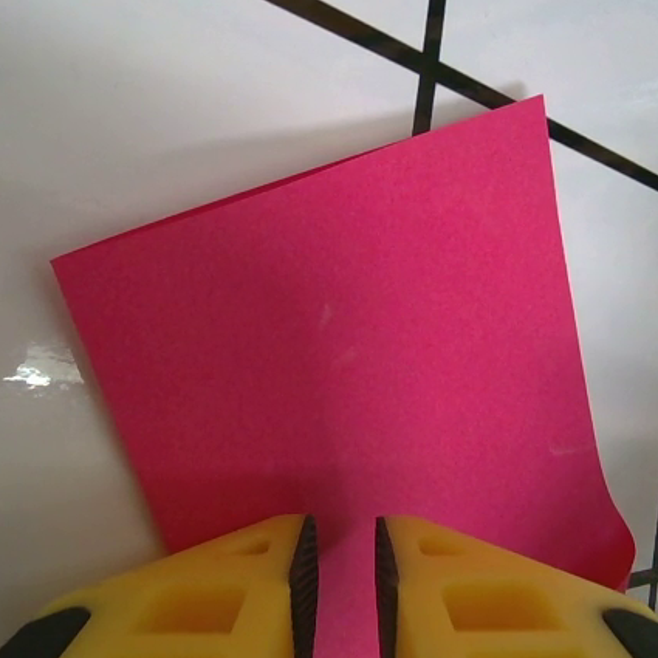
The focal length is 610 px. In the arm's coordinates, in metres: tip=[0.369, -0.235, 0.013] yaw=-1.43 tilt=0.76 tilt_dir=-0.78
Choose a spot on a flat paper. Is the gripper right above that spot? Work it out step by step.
Flat paper: pixel (339, 299)
Where the gripper would land: (332, 536)
Offset right in the picture ≈ 0.000 m
Offset up in the picture ≈ 0.037 m
Picture right, in the arm's axes = (cos(yaw), sin(yaw)) = (cos(-1.43), sin(-1.43)) = (0.140, -0.990)
Picture up, in the arm's axes = (-sin(yaw), cos(yaw)) = (0.990, 0.140)
Move = offset right * picture right + offset up * picture up = 0.000 * (0.140, -0.990) + 0.037 * (0.990, 0.140) = (0.037, 0.005) m
Target = tip + move = (0.369, -0.235) + (0.037, 0.005) = (0.406, -0.230) m
Length of the move = sqrt(0.037^2 + 0.005^2) = 0.037 m
Lined up (within 0.02 m)? 0.037 >= 0.02, so no
